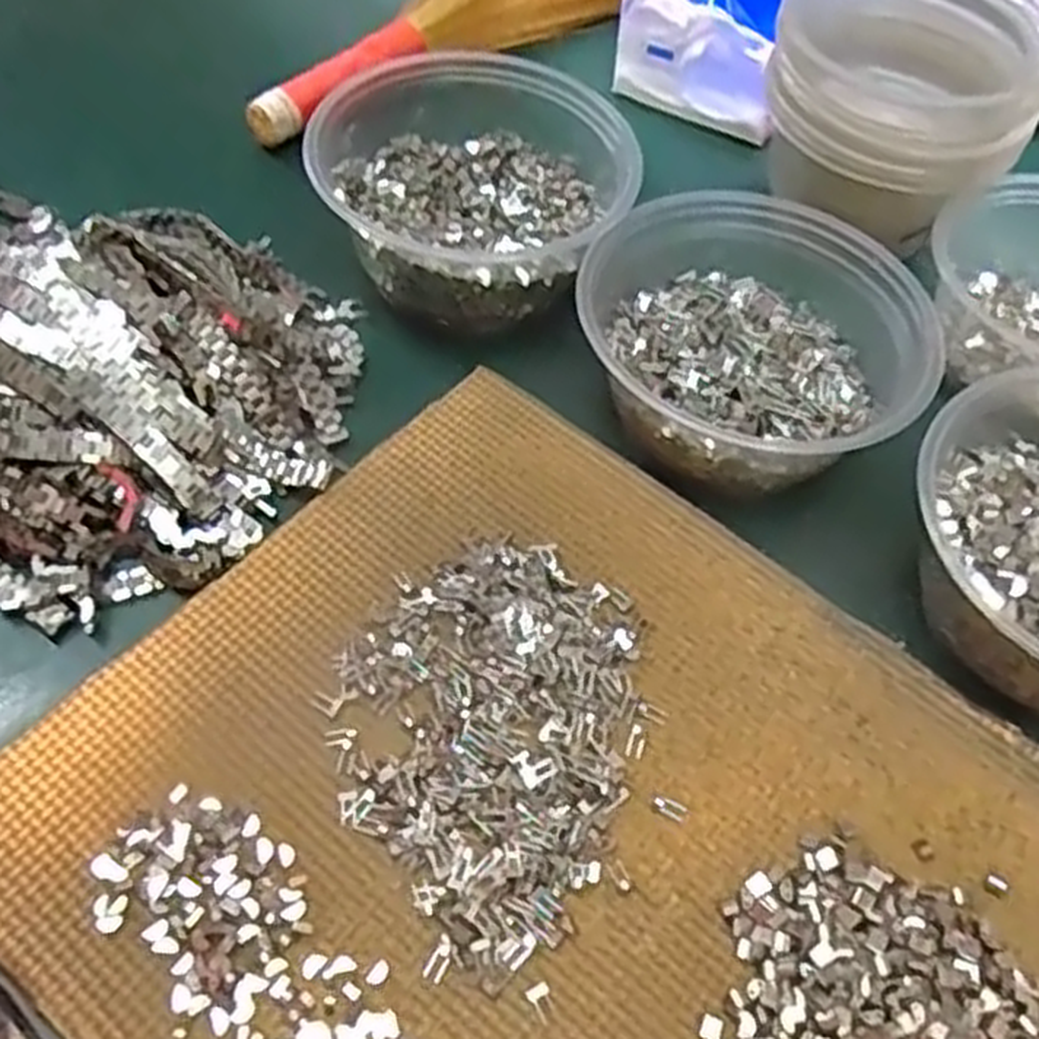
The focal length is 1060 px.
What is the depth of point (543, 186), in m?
0.42
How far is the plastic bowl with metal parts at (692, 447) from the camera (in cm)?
41.8
